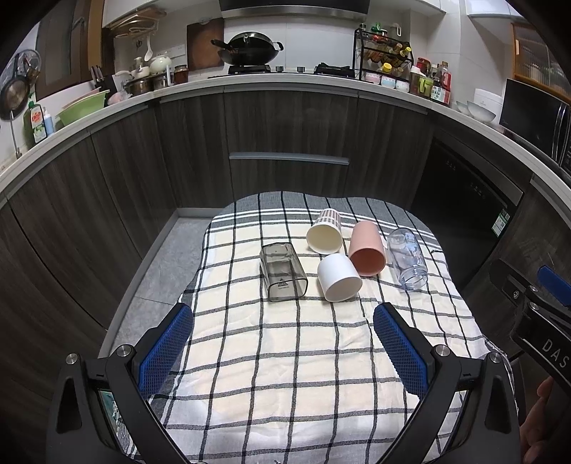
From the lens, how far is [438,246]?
0.474 m

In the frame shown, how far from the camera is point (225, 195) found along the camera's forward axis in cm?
117.3

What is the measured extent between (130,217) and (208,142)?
518mm

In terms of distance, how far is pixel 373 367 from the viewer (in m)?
0.276

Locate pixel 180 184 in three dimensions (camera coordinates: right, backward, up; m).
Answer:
(-0.598, -1.132, 0.334)

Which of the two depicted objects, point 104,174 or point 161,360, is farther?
point 104,174

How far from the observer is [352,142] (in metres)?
0.915

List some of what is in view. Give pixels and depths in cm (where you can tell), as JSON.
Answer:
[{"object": "clear glass", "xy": [408, 259]}, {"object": "checked cloth", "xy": [286, 357], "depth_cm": 29.5}, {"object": "white cup", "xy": [339, 277], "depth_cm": 33.0}, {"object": "cream patterned cup", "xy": [325, 231], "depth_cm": 42.5}, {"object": "counter", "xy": [286, 80], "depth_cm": 72.2}, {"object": "smoky square cup", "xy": [283, 271], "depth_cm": 35.0}]

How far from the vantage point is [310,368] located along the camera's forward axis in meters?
0.281

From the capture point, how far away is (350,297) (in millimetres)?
368

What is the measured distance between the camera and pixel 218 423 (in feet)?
0.690

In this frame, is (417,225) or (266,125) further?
(266,125)

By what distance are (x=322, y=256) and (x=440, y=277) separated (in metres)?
0.287

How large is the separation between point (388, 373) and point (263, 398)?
192mm

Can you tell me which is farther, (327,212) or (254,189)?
(254,189)

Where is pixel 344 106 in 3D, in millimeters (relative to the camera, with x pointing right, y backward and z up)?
(268, -796, 598)

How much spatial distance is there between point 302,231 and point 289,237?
0.126ft

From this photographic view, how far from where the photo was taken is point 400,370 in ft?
0.235
